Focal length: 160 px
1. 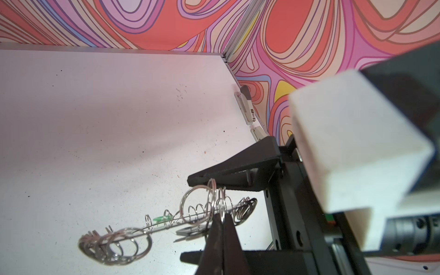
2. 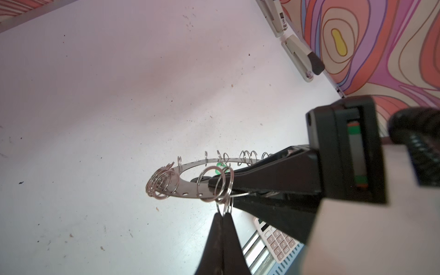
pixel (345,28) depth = 486 mm
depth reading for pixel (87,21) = 378 mm
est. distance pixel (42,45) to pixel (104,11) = 155 mm
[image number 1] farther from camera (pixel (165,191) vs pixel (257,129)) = pixel (257,129)
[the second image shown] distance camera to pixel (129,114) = 375 mm
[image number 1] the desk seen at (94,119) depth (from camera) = 385 mm
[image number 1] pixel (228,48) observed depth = 786 mm
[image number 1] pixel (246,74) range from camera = 769 mm
